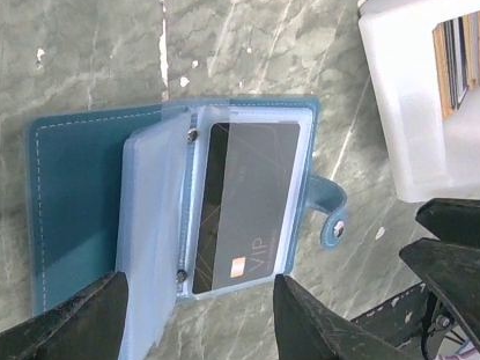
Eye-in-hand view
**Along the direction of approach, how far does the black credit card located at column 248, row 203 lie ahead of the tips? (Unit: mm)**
73

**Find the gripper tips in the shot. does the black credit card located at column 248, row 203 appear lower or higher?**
higher

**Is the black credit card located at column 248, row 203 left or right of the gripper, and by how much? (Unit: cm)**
right 1.3

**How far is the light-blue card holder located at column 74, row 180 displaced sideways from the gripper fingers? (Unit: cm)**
left 5.7

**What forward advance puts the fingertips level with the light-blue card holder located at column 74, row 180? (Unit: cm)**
4.4

